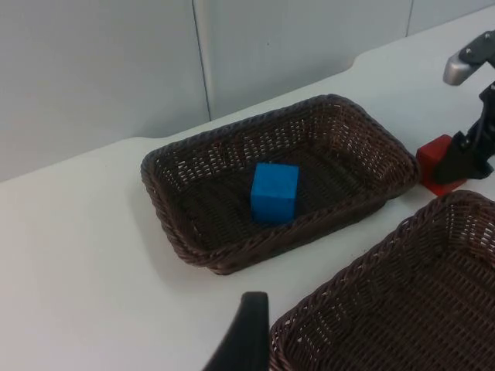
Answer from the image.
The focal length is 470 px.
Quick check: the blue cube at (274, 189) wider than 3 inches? no
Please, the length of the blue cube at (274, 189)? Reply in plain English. Judging from the image, the blue cube at (274, 189) is about 68 millimeters long.
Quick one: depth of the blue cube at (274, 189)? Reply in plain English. Relative to the camera, the blue cube at (274, 189) sits at a depth of 523 millimeters.
